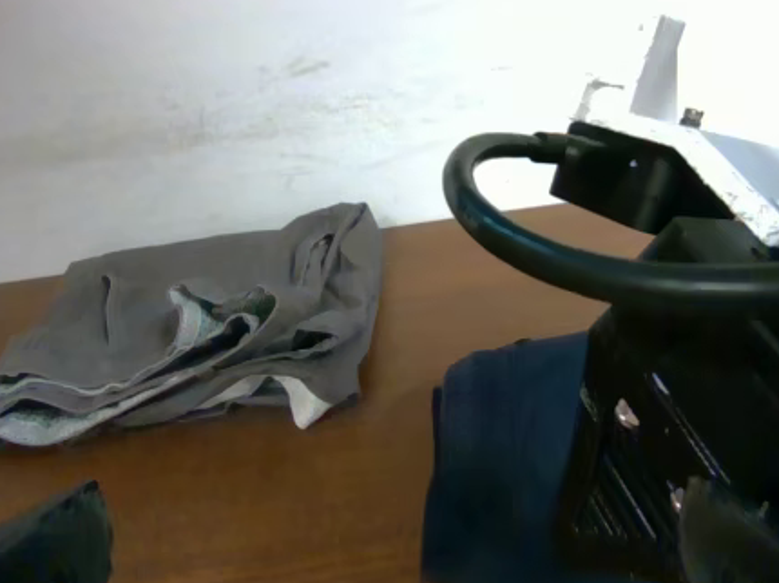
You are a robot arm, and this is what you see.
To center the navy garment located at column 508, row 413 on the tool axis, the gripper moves 6.1 cm to the right and 12.4 cm down.
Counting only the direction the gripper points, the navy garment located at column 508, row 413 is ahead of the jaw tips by 19.0 cm.
